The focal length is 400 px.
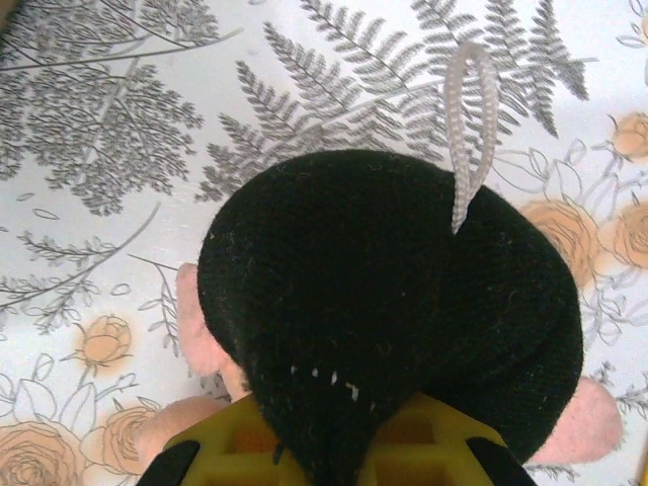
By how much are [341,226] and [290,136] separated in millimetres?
86

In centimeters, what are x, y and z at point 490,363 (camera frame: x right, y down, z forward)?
(3.4, 2.5, 8.1)

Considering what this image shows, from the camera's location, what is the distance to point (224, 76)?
14.8 centimetres

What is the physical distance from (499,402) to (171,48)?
15.6 centimetres

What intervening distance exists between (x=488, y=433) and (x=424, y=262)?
0.030 m

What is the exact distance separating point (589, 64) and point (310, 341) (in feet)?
0.550

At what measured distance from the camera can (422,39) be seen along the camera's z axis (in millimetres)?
152

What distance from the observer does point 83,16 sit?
14.5 cm

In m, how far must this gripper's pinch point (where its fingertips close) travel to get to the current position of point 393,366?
0.037

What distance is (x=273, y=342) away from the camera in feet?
0.203

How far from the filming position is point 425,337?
0.224 ft

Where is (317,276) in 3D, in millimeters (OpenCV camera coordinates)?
(-2, 6, 68)

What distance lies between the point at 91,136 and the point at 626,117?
0.684 ft

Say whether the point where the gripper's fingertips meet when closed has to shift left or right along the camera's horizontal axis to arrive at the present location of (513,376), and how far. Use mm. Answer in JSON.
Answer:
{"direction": "right", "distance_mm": 38}

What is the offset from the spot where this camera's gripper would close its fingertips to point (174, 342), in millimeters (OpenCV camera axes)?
(-59, 2, 55)

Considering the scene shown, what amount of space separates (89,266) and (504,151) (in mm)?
165

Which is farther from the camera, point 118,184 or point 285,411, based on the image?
point 118,184

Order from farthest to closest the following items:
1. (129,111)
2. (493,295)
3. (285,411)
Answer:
(129,111) → (493,295) → (285,411)

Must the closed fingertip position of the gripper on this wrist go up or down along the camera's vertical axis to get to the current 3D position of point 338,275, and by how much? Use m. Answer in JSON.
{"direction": "up", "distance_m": 0.030}

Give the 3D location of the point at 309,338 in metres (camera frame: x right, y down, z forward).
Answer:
(-0.003, 0.015, 0.061)

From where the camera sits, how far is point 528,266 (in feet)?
0.282

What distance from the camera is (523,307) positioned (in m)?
0.083

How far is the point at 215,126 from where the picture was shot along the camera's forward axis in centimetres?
14.8

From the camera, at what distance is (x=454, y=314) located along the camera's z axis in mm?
76

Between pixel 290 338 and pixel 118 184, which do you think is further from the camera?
pixel 118 184

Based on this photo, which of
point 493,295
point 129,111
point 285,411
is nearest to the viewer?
point 285,411
